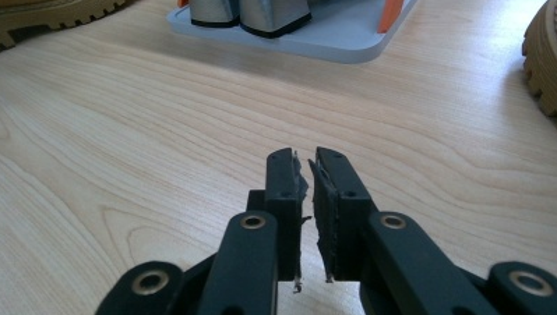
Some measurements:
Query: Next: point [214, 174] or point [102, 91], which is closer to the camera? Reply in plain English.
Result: Between point [214, 174] and point [102, 91], the one more in the foreground is point [214, 174].
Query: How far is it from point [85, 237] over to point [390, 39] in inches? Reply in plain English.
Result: Point [390, 39] lies at a distance from point [85, 237] of about 10.3 inches.
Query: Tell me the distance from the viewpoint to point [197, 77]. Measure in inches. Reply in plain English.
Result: From the viewpoint of this photo, point [197, 77] is 10.3 inches away.
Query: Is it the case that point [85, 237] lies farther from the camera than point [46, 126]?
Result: No
